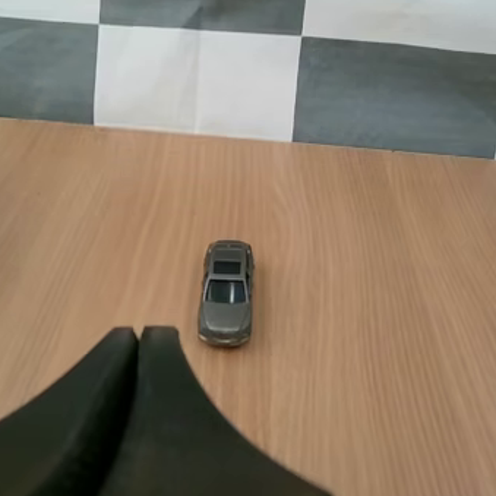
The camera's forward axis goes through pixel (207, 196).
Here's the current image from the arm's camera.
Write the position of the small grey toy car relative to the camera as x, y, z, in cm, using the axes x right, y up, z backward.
(0.8, -6.1, -26.7)

